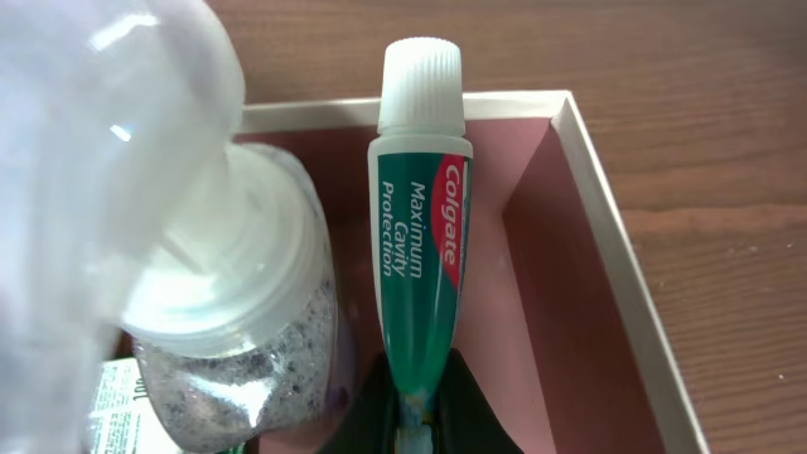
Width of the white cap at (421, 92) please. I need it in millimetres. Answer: About 15 mm.
